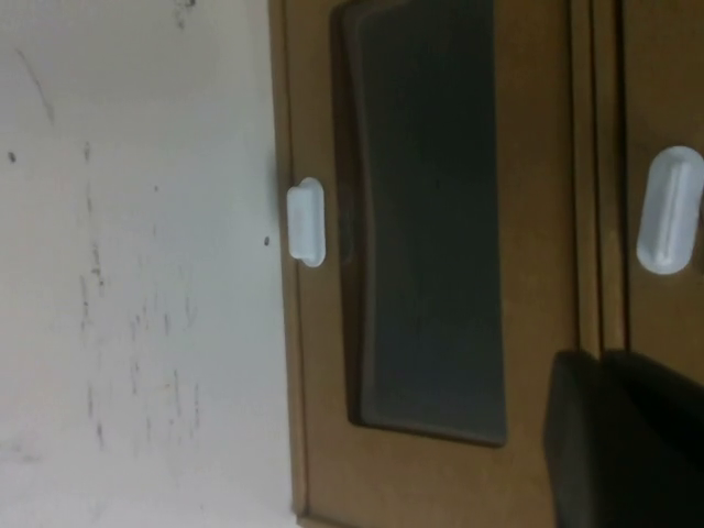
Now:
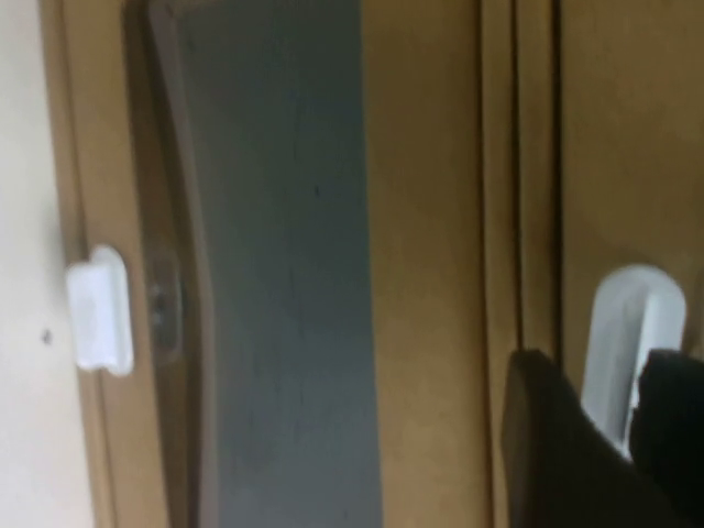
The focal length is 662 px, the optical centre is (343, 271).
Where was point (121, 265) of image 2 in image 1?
[321, 189]
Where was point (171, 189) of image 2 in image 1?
[354, 139]
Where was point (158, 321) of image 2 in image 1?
[343, 229]
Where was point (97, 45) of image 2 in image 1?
[309, 45]
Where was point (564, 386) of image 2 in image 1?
on the gripper
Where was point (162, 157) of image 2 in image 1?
[349, 117]
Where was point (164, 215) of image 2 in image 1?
[349, 156]
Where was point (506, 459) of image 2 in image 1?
on the gripper
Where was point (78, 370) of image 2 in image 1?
[284, 269]
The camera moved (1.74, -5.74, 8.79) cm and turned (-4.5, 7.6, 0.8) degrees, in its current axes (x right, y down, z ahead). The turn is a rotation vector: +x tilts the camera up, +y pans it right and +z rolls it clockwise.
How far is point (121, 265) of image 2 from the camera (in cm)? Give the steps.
Same point in image 1: (321, 189)
Lens distortion: small
With the camera's turn undone = (321, 189) rotated by (4.5, -7.6, -0.8) degrees = (230, 135)
Shift in y = 135 - 265 = -130 px
Pixels from centre = 135 - 271 = -136 px
Depth = (focal length * move down - pixels from centre * move ahead) / shift = (662 * (-5.74) - (-136) * 8.79) / (-130) = (-3799.88 - (-1195.44)) / (-130) = -2604.44 / (-130) = 20.0 cm
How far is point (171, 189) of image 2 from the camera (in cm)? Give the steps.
Same point in image 1: (354, 139)
Lens distortion: small
With the camera's turn undone = (354, 139) rotated by (4.5, -7.6, -0.8) degrees = (263, 83)
Shift in y = 83 - 189 = -106 px
Pixels from centre = 83 - 271 = -188 px
Depth = (focal length * move down - pixels from centre * move ahead) / shift = (662 * (-5.74) - (-188) * 8.79) / (-106) = (-3799.88 - (-1652.52)) / (-106) = -2147.36 / (-106) = 20.3 cm
